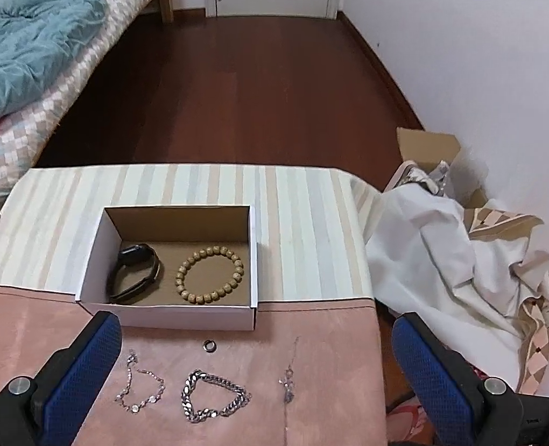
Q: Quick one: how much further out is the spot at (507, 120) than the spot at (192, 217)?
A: 0.339 metres
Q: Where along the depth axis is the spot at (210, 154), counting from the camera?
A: 1.139 metres
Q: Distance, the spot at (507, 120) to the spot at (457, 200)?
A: 0.291 metres
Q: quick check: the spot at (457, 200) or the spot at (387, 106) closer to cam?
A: the spot at (457, 200)
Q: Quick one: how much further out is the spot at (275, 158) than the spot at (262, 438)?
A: 0.868 metres
